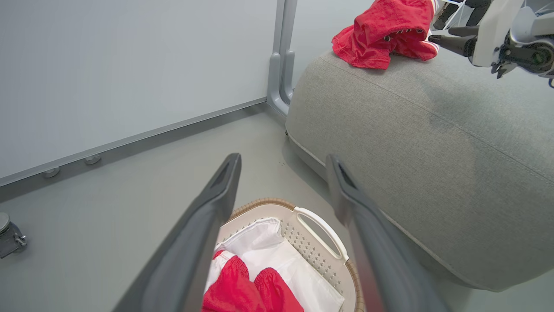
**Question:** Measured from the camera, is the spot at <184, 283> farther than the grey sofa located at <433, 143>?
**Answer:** no

